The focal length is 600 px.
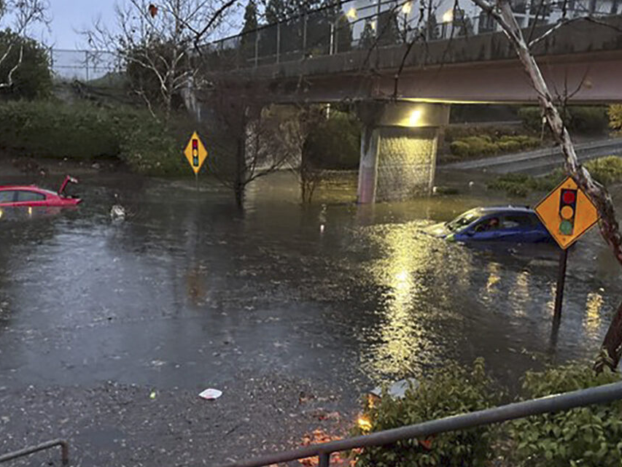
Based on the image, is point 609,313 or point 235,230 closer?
point 609,313

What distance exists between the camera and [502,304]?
45.3 ft

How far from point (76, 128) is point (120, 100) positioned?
1406 centimetres

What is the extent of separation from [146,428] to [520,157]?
50675 mm

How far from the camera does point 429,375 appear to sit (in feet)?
30.4

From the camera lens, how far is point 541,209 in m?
11.8

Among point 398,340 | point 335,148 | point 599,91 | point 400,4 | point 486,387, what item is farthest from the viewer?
point 335,148

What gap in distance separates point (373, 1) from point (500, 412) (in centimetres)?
2152

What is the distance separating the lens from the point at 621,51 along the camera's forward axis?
51.5ft

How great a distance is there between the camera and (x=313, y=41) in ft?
84.7

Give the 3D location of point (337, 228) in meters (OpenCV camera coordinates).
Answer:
(0.98, -0.21, 22.83)

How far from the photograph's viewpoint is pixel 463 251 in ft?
63.1

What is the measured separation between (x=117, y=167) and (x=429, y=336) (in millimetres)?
29858

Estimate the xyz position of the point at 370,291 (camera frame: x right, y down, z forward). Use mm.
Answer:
(1386, 1368, 14313)

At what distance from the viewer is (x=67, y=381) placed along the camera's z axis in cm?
877

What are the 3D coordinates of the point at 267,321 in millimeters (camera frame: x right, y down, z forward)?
(-853, 1735, 11887)

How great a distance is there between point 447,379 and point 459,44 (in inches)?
681

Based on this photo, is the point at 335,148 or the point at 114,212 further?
the point at 335,148

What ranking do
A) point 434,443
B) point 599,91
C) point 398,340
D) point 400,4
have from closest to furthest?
point 434,443
point 400,4
point 398,340
point 599,91

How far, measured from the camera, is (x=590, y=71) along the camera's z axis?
58.6ft

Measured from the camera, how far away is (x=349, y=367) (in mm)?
9836

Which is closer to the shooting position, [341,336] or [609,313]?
[341,336]

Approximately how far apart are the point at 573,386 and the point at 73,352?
8.31 metres
